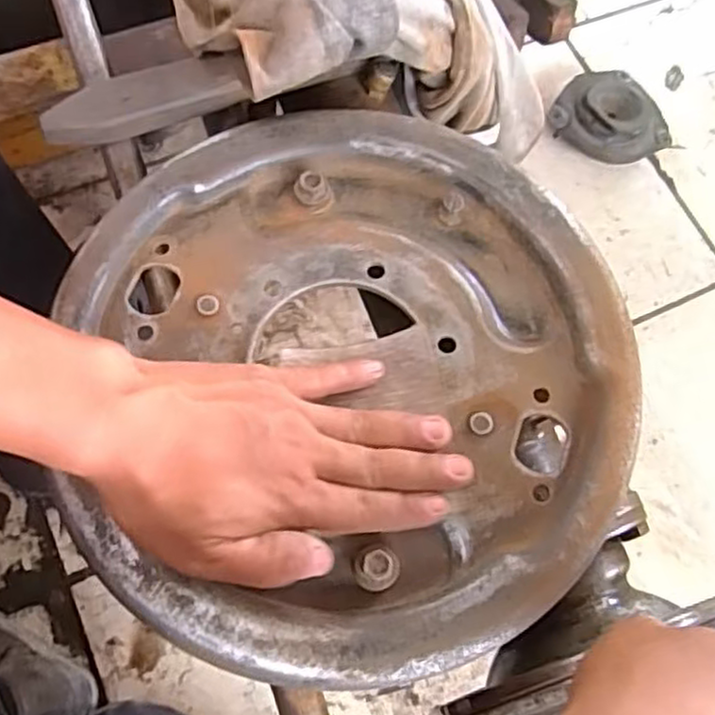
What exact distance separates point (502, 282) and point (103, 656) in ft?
1.63

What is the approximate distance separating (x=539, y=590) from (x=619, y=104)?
0.68 meters

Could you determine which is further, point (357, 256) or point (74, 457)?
point (357, 256)

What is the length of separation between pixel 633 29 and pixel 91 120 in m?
0.80

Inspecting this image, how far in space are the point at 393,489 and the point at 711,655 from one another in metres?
0.15

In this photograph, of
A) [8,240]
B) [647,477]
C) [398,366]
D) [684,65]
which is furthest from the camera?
[684,65]

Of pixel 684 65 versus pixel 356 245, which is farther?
pixel 684 65

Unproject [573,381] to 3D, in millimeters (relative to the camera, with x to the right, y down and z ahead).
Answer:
(112, 13, 370)

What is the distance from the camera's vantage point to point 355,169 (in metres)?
0.41

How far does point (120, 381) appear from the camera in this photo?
287mm

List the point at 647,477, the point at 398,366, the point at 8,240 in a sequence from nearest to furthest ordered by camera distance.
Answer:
1. the point at 398,366
2. the point at 8,240
3. the point at 647,477

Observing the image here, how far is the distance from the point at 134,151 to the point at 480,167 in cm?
20.3

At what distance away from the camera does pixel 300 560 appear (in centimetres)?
30.6

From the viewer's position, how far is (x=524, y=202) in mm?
391

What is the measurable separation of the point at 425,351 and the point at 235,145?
160 mm

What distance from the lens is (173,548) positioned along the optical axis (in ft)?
0.96

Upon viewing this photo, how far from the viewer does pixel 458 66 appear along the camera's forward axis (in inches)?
17.37

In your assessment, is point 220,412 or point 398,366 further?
point 398,366

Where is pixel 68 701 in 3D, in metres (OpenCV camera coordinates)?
(-0.218, 0.260, 0.537)

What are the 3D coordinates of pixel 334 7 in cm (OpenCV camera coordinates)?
(-1.2, -18.3, 37.1)

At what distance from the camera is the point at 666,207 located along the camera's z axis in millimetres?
844

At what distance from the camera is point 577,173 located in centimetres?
85.4

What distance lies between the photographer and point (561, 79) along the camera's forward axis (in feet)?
2.92
